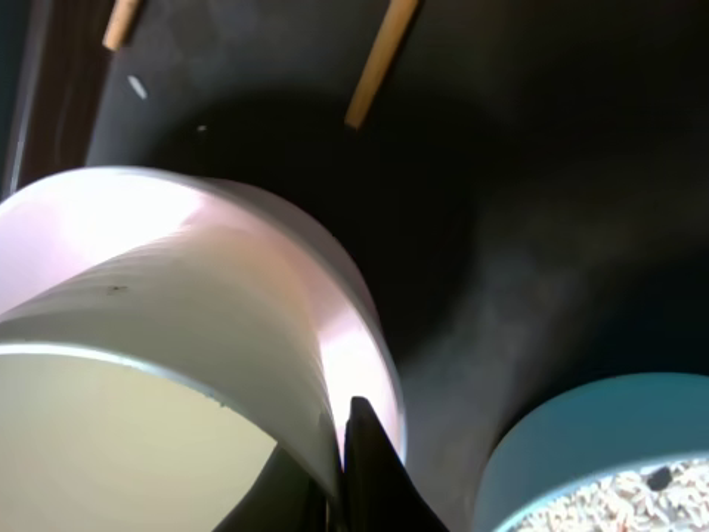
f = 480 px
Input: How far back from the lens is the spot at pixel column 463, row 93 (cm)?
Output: Estimated at 12.3 cm.
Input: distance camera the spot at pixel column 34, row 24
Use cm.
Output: The depth is 12.5 cm.
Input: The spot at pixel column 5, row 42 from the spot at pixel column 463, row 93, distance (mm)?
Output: Somewhere around 124 mm.
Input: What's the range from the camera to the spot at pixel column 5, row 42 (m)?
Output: 0.125 m or so.
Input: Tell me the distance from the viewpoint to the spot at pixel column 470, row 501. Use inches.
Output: Close to 6.6 in.
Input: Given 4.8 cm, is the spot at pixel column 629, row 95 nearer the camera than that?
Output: No
